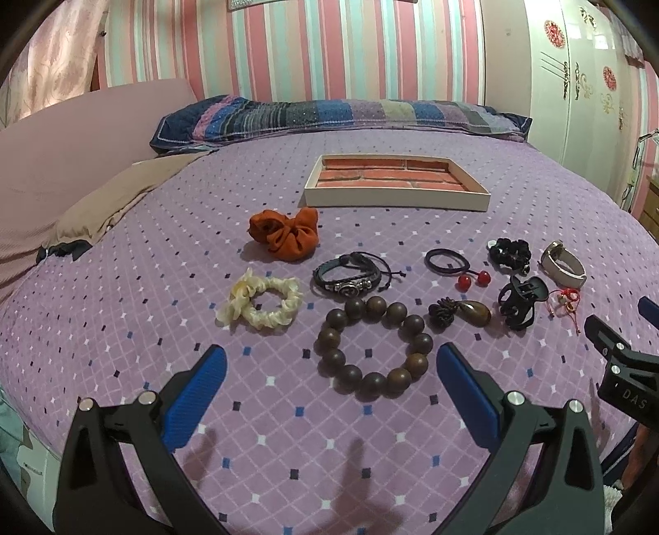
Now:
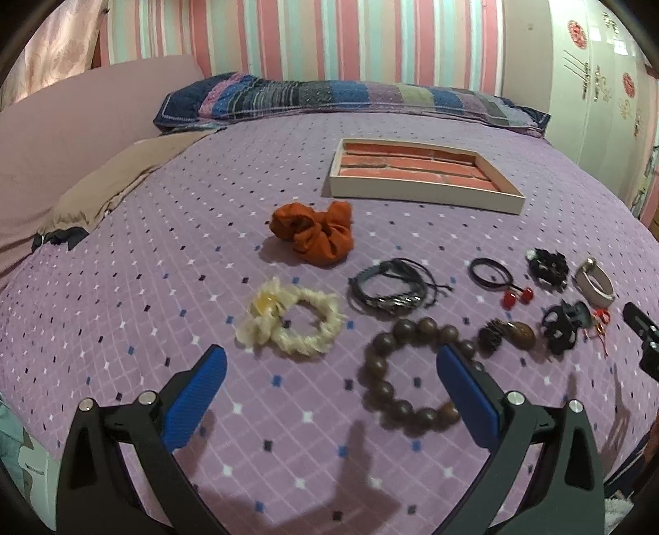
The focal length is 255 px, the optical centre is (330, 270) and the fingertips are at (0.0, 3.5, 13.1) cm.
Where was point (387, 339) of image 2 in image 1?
[339, 314]
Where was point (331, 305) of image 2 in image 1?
[291, 286]
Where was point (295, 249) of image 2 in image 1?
[270, 249]
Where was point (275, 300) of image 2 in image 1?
[247, 284]
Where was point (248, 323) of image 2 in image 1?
[226, 306]
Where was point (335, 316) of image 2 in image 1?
[293, 294]
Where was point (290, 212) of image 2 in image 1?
[262, 217]
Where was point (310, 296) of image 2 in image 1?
[278, 283]
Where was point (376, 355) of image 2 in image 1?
[330, 328]
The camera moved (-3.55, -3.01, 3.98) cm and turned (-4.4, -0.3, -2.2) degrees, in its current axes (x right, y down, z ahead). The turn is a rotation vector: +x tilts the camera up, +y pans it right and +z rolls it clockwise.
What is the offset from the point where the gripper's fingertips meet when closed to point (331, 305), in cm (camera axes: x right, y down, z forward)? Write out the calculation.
In image 1: (291, 286)
Lens distortion: small
Without the rotation = (291, 286) rotated by (4.4, 0.3, 2.2) degrees = (292, 265)
Parallax in y = 265 - 305 = -40 px
Pixels from centre = 265 - 270 = -5 px
Depth = (focal length * move down - pixels from centre * move ahead) / parallax = (255 * (-3.01) - (-5) * 3.98) / (-40) = (-767.55 - (-19.9)) / (-40) = -747.65 / (-40) = 18.7 cm
Right of the camera = (x - centre x) * depth / focal length = (331 - 330) * 18.7 / 255 = 0.1 cm
Down from the camera = (y - centre y) * depth / focal length = (305 - 270) * 18.7 / 255 = 2.6 cm
From the fingertips = (right, down, depth) - fingertips = (0.1, 2.6, 18.7) - (0.0, 3.5, 13.1) = (0.1, -0.9, 5.6) cm
If I closed now, would that point be between the fingertips? no
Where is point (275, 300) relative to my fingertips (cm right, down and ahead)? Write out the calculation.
In image 1: (247, 284)
Lens distortion: small
Without the rotation = (247, 284) rotated by (4.4, 0.3, 2.2) degrees = (248, 261)
Parallax in y = 261 - 300 = -39 px
Pixels from centre = 261 - 270 = -9 px
Depth = (focal length * move down - pixels from centre * move ahead) / parallax = (255 * (-3.01) - (-9) * 3.98) / (-39) = (-767.55 - (-35.82)) / (-39) = -731.73 / (-39) = 18.8 cm
Right of the camera = (x - centre x) * depth / focal length = (275 - 330) * 18.8 / 255 = -4.1 cm
Down from the camera = (y - centre y) * depth / focal length = (300 - 270) * 18.8 / 255 = 2.2 cm
From the fingertips = (right, down, depth) - fingertips = (-4.1, 2.2, 18.8) - (0.0, 3.5, 13.1) = (-4.1, -1.3, 5.7) cm
If I closed now, would that point be between the fingertips? no
